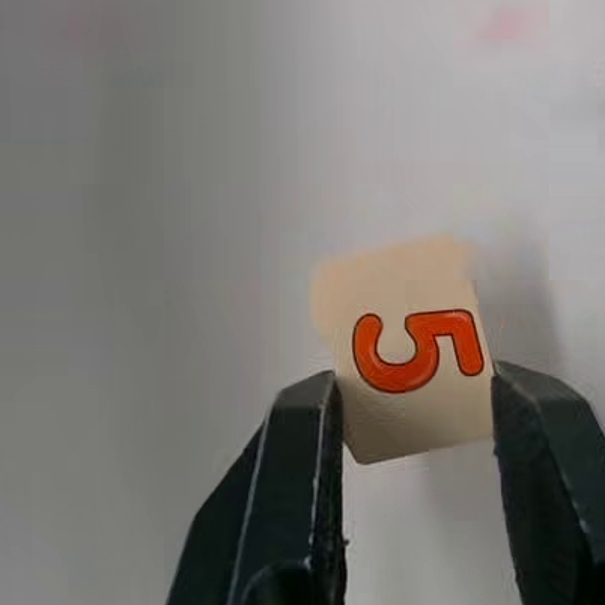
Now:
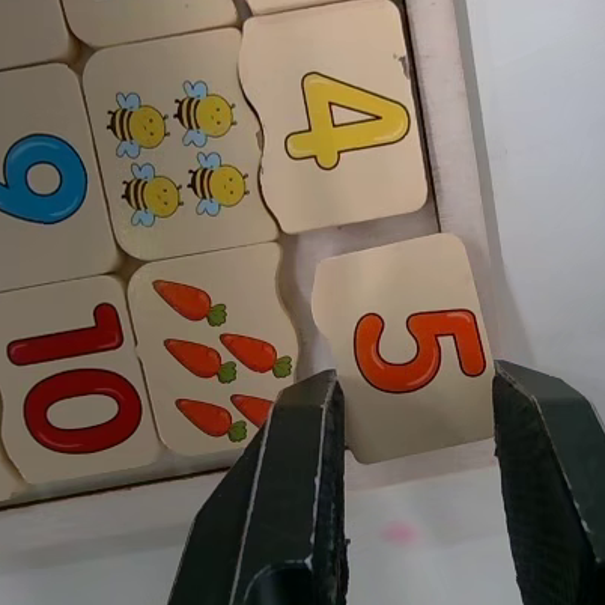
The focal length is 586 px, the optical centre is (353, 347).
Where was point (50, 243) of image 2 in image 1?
out of view
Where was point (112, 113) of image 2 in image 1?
out of view
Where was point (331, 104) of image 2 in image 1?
out of view
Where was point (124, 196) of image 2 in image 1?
out of view
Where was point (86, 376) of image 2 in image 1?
out of view
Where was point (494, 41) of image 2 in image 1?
out of view
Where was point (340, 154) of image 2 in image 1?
out of view
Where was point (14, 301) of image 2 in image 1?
out of view
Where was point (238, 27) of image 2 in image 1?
out of view
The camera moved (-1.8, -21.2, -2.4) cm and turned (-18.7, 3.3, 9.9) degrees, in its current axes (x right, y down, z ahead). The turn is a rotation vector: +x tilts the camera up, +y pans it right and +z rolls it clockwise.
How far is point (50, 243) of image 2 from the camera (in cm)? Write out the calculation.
Match in image 1: out of view, so can't triangulate
Estimated depth: about 10.1 cm
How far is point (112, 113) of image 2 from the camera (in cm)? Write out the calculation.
Match in image 1: out of view, so can't triangulate
Estimated depth: about 9.8 cm
